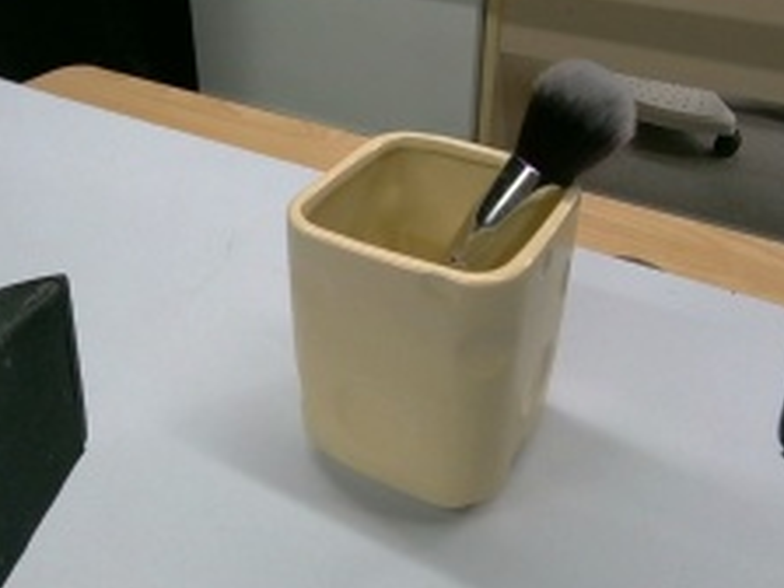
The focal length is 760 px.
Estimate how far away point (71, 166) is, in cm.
51.0
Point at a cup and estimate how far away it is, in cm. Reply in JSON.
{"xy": [432, 316], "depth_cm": 22.3}
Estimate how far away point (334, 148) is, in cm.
56.7
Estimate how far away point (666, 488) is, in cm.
28.6
